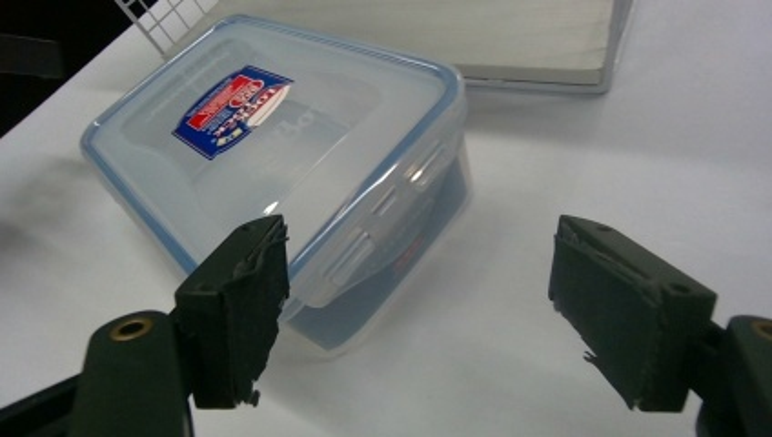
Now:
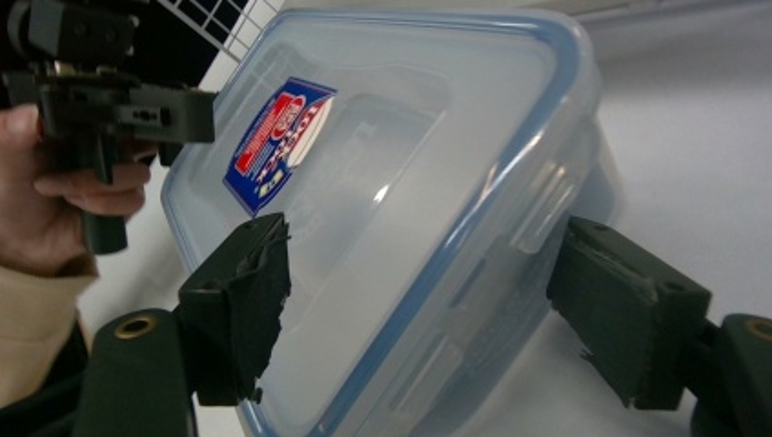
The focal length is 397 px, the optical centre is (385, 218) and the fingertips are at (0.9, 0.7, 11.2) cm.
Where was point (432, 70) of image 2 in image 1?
[368, 81]
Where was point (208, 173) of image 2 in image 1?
[150, 127]
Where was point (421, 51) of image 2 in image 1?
[361, 69]
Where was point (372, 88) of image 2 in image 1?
[319, 86]
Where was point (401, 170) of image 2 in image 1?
[334, 146]
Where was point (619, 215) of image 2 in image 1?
[470, 203]
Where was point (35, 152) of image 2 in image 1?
out of view
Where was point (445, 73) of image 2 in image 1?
[376, 85]
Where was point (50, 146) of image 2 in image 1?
out of view
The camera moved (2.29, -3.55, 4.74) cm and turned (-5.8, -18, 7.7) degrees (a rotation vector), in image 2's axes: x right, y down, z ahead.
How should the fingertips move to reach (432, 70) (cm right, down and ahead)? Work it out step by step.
Match in image 1: (368, 81)
Lens distortion: small
Without the rotation = (368, 81) rotated by (5.8, 18, -7.7) degrees = (474, 24)
Parallax in y = 24 - 70 = -46 px
Pixels from centre = 24 - 218 = -194 px
Depth = (focal length * move down - pixels from centre * move ahead) / parallax = (397 * (-3.55) - (-194) * 4.74) / (-46) = (-1409.35 - (-919.56)) / (-46) = -489.79 / (-46) = 10.6 cm
Right of the camera = (x - centre x) * depth / focal length = (432 - 385) * 10.6 / 397 = 1.3 cm
Down from the camera = (y - centre y) * depth / focal length = (70 - 218) * 10.6 / 397 = -4.0 cm
Offset = (right, down, depth) - fingertips = (1.3, -4.0, 10.6) - (0.9, 0.7, 11.2) = (0.4, -4.7, -0.6) cm
Would the fingertips close on that exact spot? no
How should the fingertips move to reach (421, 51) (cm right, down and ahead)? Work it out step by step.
Match in image 1: (361, 69)
Lens distortion: small
Without the rotation = (361, 69) rotated by (5.8, 18, -7.7) degrees = (465, 13)
Parallax in x = 465 - 421 = 44 px
Pixels from centre = 465 - 385 = 80 px
Depth = (focal length * move right - pixels from centre * move ahead) / parallax = (397 * 2.29 - 80 * 4.74) / 44 = (909.13 - 379.2) / 44 = 529.93 / 44 = 12.0 cm
Right of the camera = (x - centre x) * depth / focal length = (421 - 385) * 12.0 / 397 = 1.1 cm
Down from the camera = (y - centre y) * depth / focal length = (51 - 218) * 12.0 / 397 = -5.0 cm
Offset = (right, down, depth) - fingertips = (1.1, -5.0, 12.0) - (0.9, 0.7, 11.2) = (0.2, -5.7, 0.8) cm
Would the fingertips close on that exact spot? no
